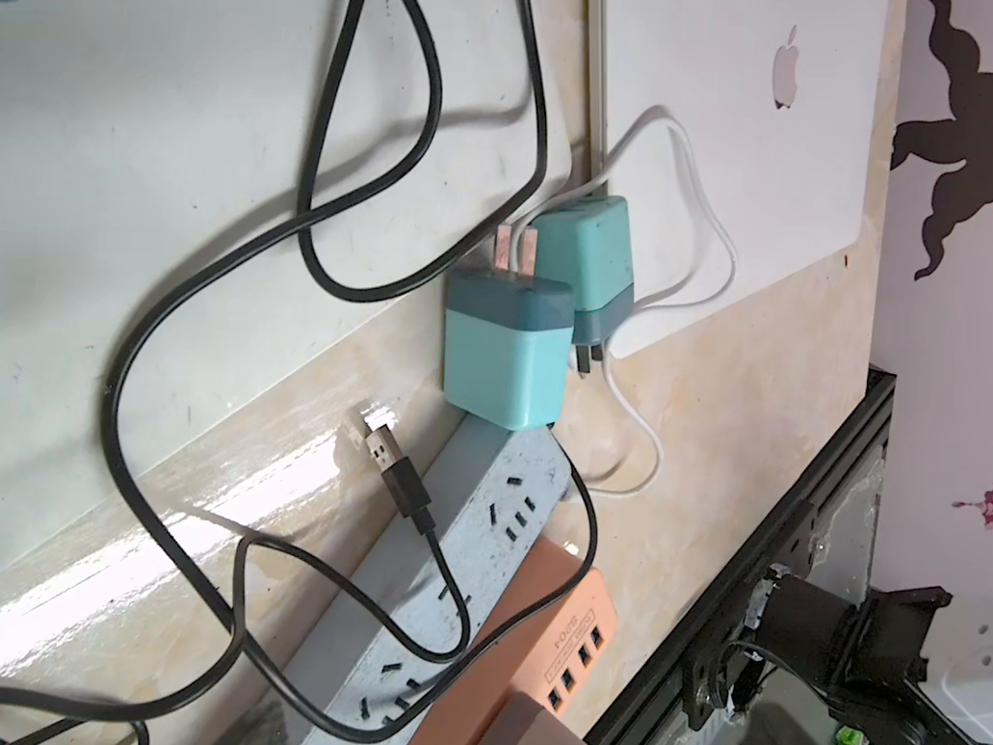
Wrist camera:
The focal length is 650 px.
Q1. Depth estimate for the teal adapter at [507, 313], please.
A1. Its depth is about 20.9 centimetres.

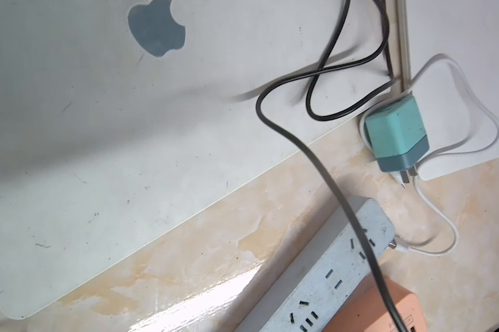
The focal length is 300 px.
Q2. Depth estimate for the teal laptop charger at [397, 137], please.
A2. Its depth is about 22.7 centimetres.

